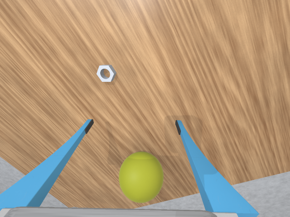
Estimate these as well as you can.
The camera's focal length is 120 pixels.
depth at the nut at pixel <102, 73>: 151 millimeters
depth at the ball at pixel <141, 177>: 151 millimeters
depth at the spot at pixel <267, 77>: 140 millimeters
